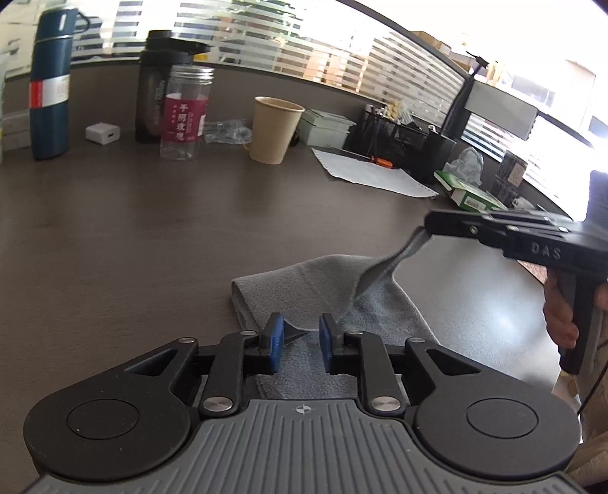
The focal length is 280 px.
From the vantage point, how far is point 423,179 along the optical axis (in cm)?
60.2

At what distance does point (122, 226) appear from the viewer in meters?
0.22

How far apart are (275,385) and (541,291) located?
1.641 feet

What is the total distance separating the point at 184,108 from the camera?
0.31 m

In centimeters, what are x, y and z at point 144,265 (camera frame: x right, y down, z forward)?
(-12.6, 0.9, 19.9)

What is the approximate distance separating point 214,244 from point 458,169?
673 mm

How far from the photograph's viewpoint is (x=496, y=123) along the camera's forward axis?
65.8 cm

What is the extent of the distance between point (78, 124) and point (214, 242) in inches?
16.00

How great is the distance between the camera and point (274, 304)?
0.19 meters

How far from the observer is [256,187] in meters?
0.35

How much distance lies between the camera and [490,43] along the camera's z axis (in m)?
2.75

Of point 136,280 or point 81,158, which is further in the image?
point 81,158

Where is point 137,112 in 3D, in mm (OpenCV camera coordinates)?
(-260, -222, 350)

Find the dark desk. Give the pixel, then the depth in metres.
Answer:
(133, 236), 0.219 metres

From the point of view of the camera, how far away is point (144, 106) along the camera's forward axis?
1.115 feet

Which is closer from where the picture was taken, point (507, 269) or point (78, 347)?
point (78, 347)

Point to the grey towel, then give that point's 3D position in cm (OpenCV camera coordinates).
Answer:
(327, 289), at (1.7, 2.5, 20.3)

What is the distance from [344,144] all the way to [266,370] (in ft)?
1.99

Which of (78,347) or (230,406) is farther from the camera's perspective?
(78,347)
